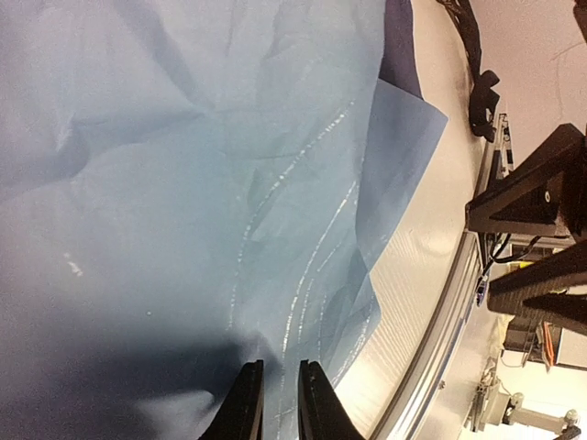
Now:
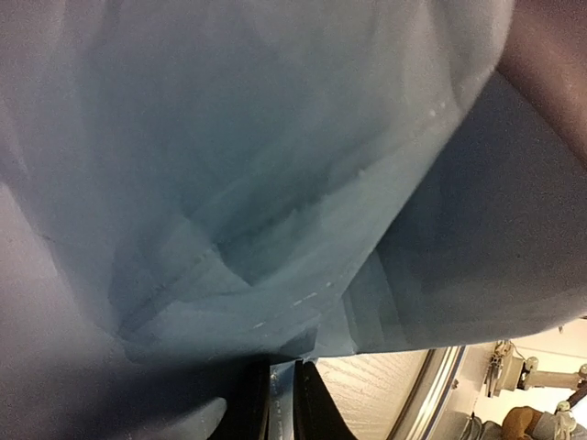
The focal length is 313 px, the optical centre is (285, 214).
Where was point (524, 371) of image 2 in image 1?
[509, 406]
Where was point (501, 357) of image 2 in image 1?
[487, 387]
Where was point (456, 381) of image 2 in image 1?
[442, 382]
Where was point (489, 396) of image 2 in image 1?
[473, 431]
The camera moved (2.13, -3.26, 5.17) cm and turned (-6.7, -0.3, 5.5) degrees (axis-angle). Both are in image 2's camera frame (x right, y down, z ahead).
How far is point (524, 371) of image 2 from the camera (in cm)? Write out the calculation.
In image 1: (509, 406)
Lens distortion: too large to triangulate
Depth by eye ≈ 68.3 cm
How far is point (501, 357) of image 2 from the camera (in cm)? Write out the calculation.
In image 1: (487, 387)
Lens distortion: too large to triangulate
Depth by eye ≈ 55.9 cm
